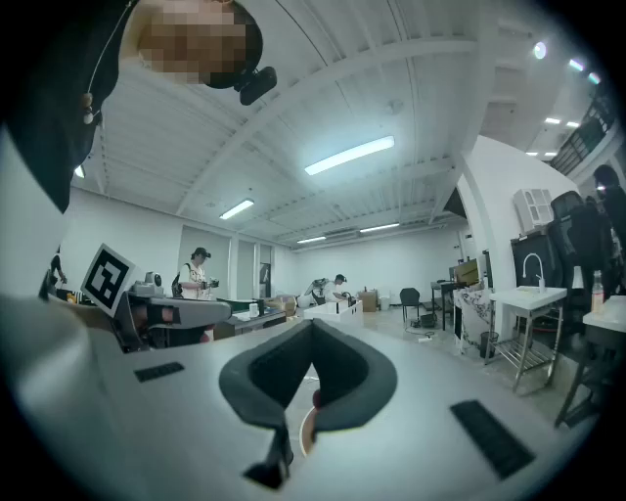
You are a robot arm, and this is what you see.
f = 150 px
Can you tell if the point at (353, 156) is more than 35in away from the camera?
yep
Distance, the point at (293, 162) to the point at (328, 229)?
~2714mm
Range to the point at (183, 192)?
~2291mm
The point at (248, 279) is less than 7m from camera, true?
yep
